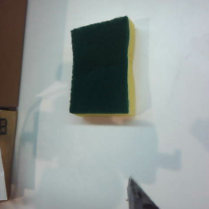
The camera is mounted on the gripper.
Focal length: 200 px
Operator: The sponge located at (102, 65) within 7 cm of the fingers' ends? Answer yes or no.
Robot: no
